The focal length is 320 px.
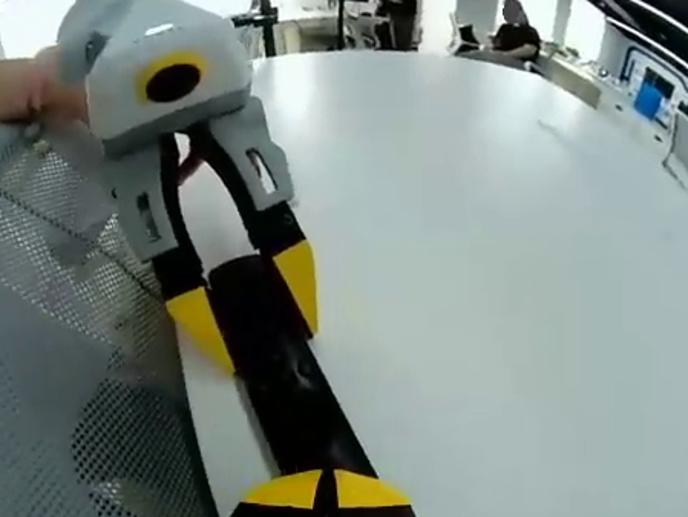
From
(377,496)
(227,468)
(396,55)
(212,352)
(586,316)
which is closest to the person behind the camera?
(377,496)

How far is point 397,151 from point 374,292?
0.18 metres

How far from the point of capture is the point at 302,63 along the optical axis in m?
0.59

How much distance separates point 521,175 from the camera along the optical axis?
1.034 ft

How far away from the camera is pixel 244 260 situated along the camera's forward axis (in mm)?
188

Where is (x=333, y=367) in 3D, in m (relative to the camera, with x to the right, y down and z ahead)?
(-0.005, 0.057, 0.164)

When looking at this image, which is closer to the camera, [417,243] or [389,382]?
[389,382]

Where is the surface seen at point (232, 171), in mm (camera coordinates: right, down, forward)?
(-55, -46, 154)

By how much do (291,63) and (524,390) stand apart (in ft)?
2.26

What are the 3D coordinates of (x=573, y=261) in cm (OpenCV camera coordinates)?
(20.1, -0.7, 23.2)

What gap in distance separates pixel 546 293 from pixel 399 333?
12.4 cm

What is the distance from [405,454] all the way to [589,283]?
0.21m

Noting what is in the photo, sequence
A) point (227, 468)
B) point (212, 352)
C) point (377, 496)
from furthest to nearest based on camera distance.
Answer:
point (212, 352)
point (227, 468)
point (377, 496)

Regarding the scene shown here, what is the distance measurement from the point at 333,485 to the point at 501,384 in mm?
117

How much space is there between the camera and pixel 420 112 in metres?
0.41

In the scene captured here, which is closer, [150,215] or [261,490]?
[261,490]

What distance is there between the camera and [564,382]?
0.522 ft

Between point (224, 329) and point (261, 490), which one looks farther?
point (224, 329)

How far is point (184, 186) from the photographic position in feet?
0.88

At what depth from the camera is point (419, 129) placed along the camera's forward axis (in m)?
0.36

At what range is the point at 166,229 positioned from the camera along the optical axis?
0.455 feet

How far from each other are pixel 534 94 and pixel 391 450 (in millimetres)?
837

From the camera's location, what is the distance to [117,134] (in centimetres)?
10.7
